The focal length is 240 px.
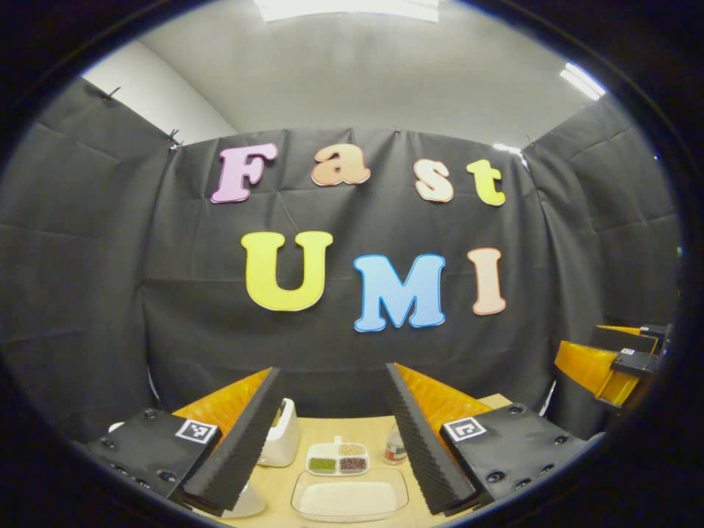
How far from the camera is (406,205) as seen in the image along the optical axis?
90.7cm

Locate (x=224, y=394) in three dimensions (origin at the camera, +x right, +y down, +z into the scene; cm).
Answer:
(-6.7, 8.1, 9.4)

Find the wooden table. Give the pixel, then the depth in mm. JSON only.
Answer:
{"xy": [373, 429], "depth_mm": 606}

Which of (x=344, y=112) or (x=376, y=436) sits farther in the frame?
(x=344, y=112)

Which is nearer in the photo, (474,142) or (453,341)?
(453,341)

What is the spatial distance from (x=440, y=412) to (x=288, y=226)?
0.879 meters

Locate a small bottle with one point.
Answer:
(396, 447)

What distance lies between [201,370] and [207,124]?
218.1cm

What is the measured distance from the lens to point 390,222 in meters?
0.895

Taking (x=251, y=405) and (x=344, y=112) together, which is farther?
(x=344, y=112)

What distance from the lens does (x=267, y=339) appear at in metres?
0.797

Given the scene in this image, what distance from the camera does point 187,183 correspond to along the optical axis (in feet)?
2.770

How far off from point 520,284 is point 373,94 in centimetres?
201.0

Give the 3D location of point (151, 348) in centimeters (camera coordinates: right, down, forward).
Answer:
(-88.3, 42.9, 69.4)

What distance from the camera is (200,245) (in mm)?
815

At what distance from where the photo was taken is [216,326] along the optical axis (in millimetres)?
772

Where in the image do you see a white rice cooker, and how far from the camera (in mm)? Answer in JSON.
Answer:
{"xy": [283, 434], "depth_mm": 408}

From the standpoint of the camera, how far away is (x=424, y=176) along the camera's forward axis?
3.054ft

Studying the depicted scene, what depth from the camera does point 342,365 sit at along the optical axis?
81.4cm

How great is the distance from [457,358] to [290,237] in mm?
879
